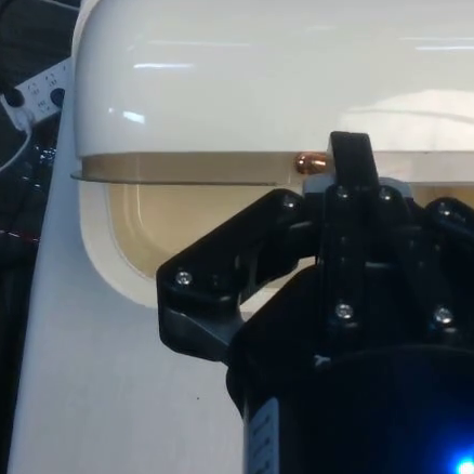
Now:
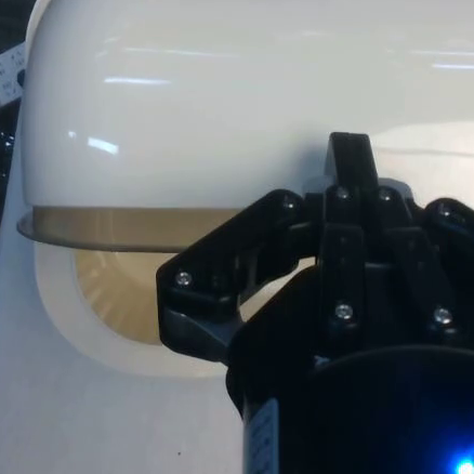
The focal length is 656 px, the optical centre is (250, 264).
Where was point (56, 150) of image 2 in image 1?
[100, 115]
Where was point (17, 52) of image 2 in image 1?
[51, 74]
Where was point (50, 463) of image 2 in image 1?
[88, 408]
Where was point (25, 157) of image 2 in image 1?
[77, 123]
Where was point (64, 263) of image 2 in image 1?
[102, 219]
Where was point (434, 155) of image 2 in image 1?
[375, 112]
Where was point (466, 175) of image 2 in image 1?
[399, 126]
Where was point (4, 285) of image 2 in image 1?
[50, 254]
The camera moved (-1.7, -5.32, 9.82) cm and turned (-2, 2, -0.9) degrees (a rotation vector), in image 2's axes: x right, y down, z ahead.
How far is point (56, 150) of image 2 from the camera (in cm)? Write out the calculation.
Match in image 1: (100, 115)
Lens distortion: small
Corrected for the turn = (100, 115) rotated by (2, -2, 0.9) degrees = (77, 87)
Shift in y = 87 − 150 = -63 px
Pixels from centre = 87 − 264 = -177 px
Depth = (focal length × move down − pixels from centre × move ahead) / shift = (656 × (-5.32) − (-177) × 9.82) / (-63) = (-3489.92 − (-1738.14)) / (-63) = -1751.78 / (-63) = 27.8 cm
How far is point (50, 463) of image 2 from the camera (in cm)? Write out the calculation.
Match in image 1: (88, 408)
Lens distortion: small
Corrected for the turn = (88, 408) rotated by (2, -2, 0.9) degrees = (63, 383)
Shift in y = 383 − 463 = -80 px
Pixels from centre = 383 − 264 = 119 px
Depth = (focal length × move down − pixels from centre × move ahead) / shift = (656 × (-5.32) − 119 × 9.82) / (-80) = (-3489.92 − 1168.58) / (-80) = -4658.5 / (-80) = 58.2 cm
